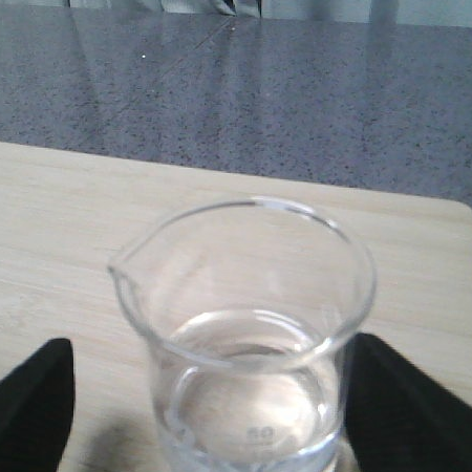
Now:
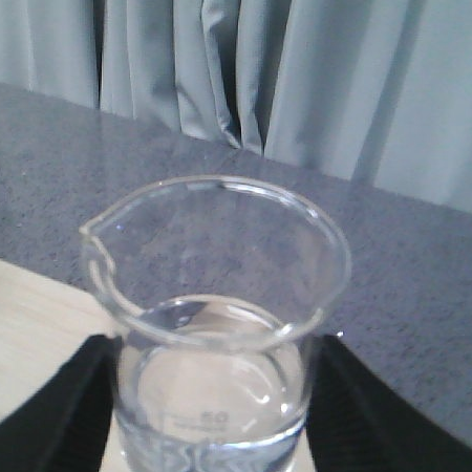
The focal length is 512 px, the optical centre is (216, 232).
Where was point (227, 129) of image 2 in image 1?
out of view
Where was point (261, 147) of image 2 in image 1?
[257, 6]
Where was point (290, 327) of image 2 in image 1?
moved
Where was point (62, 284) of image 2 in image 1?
[29, 146]
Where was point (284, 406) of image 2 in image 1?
moved
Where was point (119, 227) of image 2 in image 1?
moved
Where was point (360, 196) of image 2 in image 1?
[381, 33]
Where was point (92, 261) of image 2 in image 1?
moved
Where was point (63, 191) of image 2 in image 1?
[32, 78]
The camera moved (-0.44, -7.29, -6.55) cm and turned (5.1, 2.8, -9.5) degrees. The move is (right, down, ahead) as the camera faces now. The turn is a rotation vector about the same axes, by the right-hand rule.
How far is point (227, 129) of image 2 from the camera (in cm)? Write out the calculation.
Same point in image 1: out of view, so can't triangulate
Estimated depth ≈ 61.3 cm
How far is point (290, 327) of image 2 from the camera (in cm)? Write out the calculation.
Same point in image 1: it moved, so can't triangulate
Estimated depth ≈ 12.2 cm
